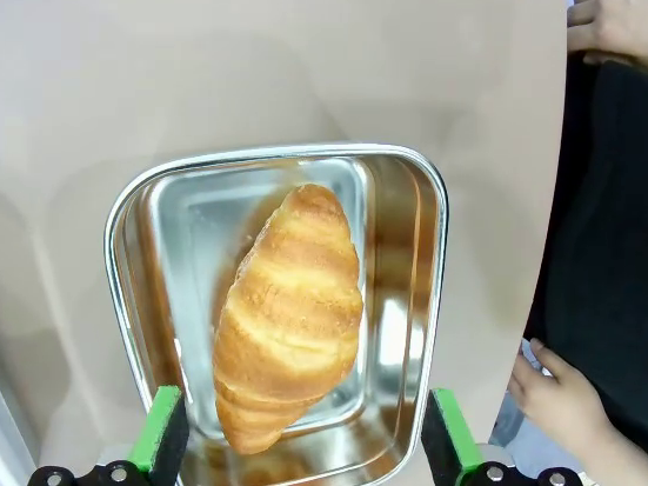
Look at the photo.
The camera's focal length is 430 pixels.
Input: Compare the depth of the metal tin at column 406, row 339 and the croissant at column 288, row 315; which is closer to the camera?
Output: That would be the croissant.
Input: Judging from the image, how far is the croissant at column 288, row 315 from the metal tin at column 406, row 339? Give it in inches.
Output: Roughly 2.5 inches in a straight line.
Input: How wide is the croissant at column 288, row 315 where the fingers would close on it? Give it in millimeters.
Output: Looks like 61 millimeters.
